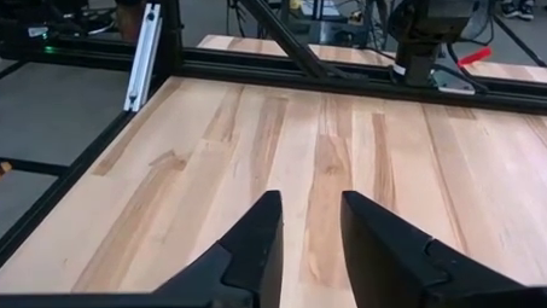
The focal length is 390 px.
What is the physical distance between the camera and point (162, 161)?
427 mm

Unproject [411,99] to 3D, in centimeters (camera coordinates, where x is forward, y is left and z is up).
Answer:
(55.4, -19.6, 7.8)

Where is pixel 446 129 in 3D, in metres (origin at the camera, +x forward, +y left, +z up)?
(0.498, -0.221, 0.031)

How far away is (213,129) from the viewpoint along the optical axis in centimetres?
48.0

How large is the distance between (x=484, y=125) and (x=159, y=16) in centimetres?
46.1

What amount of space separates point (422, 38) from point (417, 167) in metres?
0.187

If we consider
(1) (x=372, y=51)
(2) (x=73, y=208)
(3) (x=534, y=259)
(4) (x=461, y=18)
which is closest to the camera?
(3) (x=534, y=259)

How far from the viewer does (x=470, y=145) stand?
0.471 metres

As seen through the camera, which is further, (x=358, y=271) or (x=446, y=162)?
(x=446, y=162)

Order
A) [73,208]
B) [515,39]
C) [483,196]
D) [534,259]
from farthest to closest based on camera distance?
[515,39] → [483,196] → [73,208] → [534,259]

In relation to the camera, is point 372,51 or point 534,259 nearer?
point 534,259

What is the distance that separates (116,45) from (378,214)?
2.072 ft

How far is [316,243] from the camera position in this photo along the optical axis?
0.341m

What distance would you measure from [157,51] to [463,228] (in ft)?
1.492

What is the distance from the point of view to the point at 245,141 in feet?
1.512

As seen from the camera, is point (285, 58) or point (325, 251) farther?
point (285, 58)

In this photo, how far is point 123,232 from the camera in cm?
34.4

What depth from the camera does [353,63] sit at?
601 mm

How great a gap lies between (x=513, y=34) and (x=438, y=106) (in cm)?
334.5

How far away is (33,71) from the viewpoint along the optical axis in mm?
2483

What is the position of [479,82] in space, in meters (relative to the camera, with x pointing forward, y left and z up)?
(0.565, -0.303, 0.105)

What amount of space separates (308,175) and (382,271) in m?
0.334

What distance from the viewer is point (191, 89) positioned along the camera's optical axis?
0.561 metres
